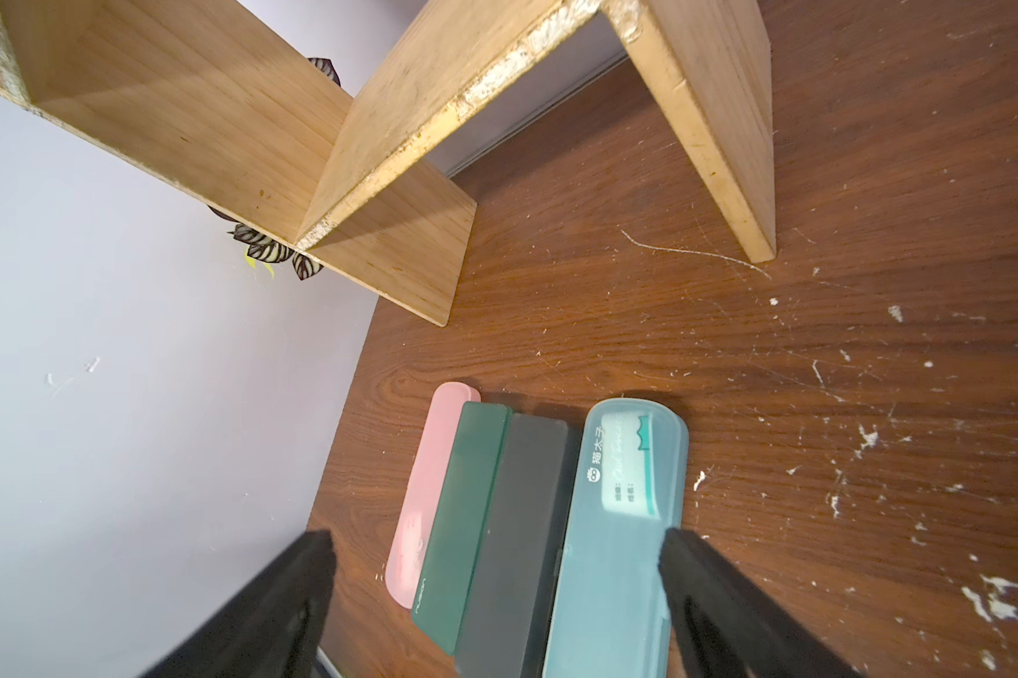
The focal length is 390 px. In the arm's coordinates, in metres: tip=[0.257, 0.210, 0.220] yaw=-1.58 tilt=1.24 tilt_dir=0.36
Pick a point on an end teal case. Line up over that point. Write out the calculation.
End teal case: pixel (611, 618)
Spot straight below the gripper: (770, 599)
Offset right in the image: about -0.090 m
Offset up in the image: about -0.008 m
Image right, in the arm's axes = (cos(yaw), sin(yaw)) = (cos(-1.58), sin(-1.58)) = (-0.009, -1.000)
Image up, in the arm's axes = (-sin(yaw), cos(yaw)) = (1.000, -0.009)
Move = offset right * image right + offset up * image up = -0.090 * (-0.009, -1.000) + (-0.008) * (1.000, -0.009) = (-0.007, 0.090) m
New position = tip + move = (0.257, 0.210) + (-0.007, 0.090) = (0.250, 0.300) m
Distance to move = sqrt((-0.007)^2 + 0.090^2) = 0.090 m
Lined up to begin with (within 0.02 m)? 0.090 >= 0.02, so no
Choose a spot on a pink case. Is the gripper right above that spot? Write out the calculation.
Pink case: pixel (453, 395)
Spot straight below the gripper: (770, 599)
Offset right in the image: about -0.250 m
Offset up in the image: about 0.197 m
Image right, in the arm's axes = (cos(yaw), sin(yaw)) = (cos(-1.58), sin(-1.58)) = (-0.009, -1.000)
Image up, in the arm's axes = (-sin(yaw), cos(yaw)) = (1.000, -0.009)
Move = offset right * image right + offset up * image up = -0.250 * (-0.009, -1.000) + 0.197 * (1.000, -0.009) = (0.199, 0.248) m
New position = tip + move = (0.257, 0.210) + (0.199, 0.248) = (0.456, 0.458) m
Distance to move = sqrt(0.199^2 + 0.248^2) = 0.318 m
Lined up (within 0.02 m)? 0.318 >= 0.02, so no
